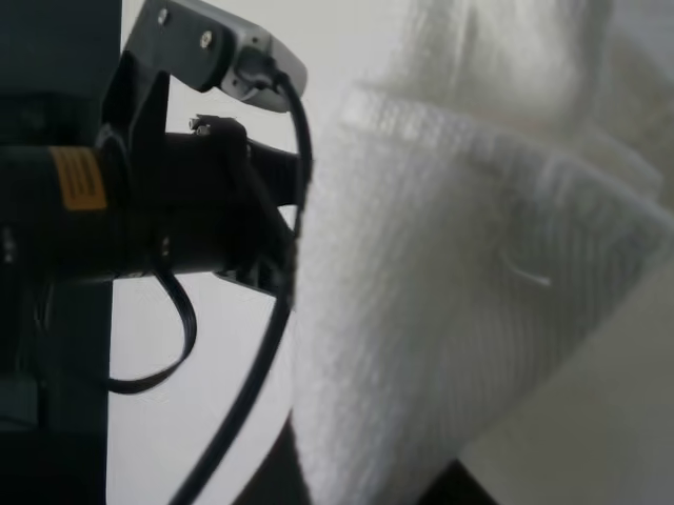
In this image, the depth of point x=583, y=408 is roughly 259 mm.
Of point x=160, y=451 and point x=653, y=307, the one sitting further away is point x=160, y=451.
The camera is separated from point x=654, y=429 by 235 mm.
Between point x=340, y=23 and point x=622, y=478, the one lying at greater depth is point x=340, y=23.
